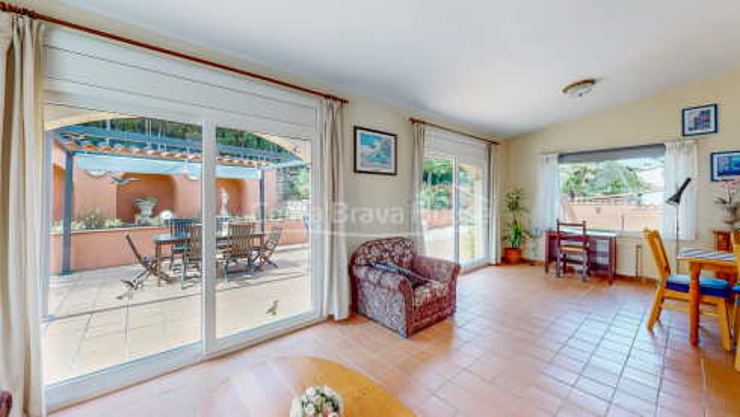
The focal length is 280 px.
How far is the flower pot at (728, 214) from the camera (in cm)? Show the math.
Edge pixels: (732, 203), (732, 230)
Physical span ≈ 34.5 cm
Span in pixels = 230 - 203 = 27 px
Depth = focal length * physical span / span in pixels = 280 * 34.5 / 27 = 357.8 cm
